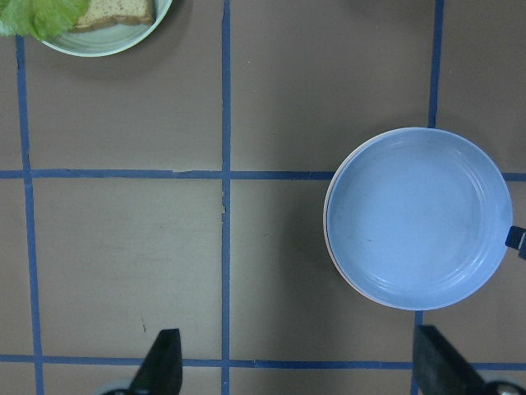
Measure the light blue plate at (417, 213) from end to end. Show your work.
Physical size ≈ 20.9 cm
Edge pixels: (325, 199), (505, 237)
Size in the image = √((505 - 325)² + (237 - 199)²) = 184 px
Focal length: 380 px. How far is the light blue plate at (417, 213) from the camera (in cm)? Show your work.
Distance = focal length · physical size / size in the image = 380 · 20.9 / 184 = 43.2 cm
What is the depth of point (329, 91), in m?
0.45
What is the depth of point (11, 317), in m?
0.49
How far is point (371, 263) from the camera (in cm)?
46.0
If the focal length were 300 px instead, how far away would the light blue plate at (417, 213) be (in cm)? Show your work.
Distance = focal length · physical size / size in the image = 300 · 20.9 / 184 = 34.1 cm
